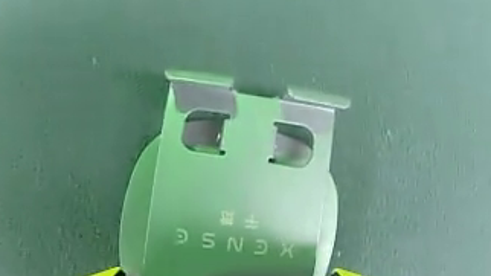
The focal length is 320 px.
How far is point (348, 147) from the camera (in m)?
0.13
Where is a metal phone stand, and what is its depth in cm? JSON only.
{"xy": [229, 212], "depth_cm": 10.4}
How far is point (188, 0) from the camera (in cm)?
12.8
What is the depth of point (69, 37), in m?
0.12
